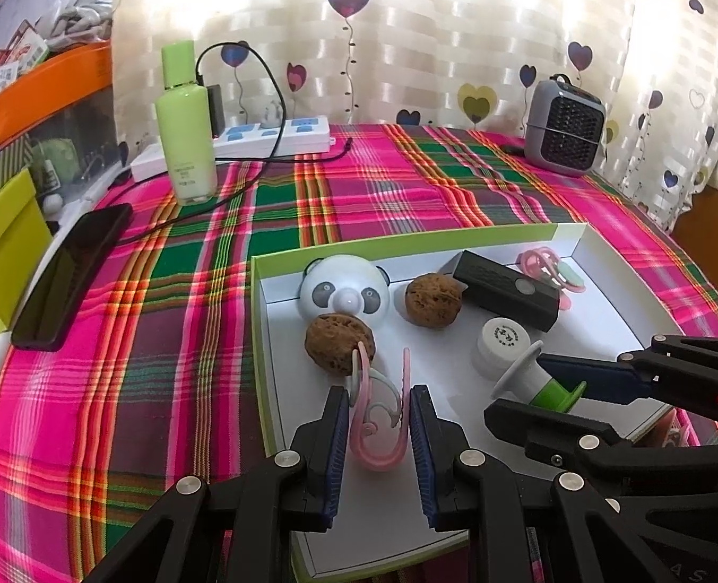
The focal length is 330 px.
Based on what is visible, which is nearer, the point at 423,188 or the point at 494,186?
the point at 423,188

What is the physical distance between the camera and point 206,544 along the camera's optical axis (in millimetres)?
52

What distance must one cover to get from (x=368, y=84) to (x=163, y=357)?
466 millimetres

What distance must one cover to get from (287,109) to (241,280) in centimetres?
37.0

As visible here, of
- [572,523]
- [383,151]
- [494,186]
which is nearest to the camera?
[572,523]

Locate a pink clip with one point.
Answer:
(378, 418)

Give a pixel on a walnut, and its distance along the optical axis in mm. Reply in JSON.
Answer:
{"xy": [338, 342], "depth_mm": 135}

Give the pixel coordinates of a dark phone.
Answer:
(72,280)

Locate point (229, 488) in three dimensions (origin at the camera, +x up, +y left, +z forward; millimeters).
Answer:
(-49, 34, 67)

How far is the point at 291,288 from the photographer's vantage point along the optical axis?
178mm

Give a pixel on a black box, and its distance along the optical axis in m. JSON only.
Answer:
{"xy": [507, 289], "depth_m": 0.166}

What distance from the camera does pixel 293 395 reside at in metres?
0.14

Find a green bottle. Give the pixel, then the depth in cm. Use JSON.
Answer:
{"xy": [186, 128], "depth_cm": 22.3}

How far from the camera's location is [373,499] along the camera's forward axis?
11.1 cm

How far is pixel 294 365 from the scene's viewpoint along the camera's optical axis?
6.09 inches

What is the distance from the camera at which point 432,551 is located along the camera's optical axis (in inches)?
3.08

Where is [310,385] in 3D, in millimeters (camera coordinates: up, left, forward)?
(-44, 23, 147)

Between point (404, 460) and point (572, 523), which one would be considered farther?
point (404, 460)

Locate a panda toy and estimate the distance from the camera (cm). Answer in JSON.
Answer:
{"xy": [345, 296], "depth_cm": 15.7}

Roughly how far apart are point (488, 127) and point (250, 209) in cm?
46.2

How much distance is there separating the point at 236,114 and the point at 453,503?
1.852ft

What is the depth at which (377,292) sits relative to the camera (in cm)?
16.5

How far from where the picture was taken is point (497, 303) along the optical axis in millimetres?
170
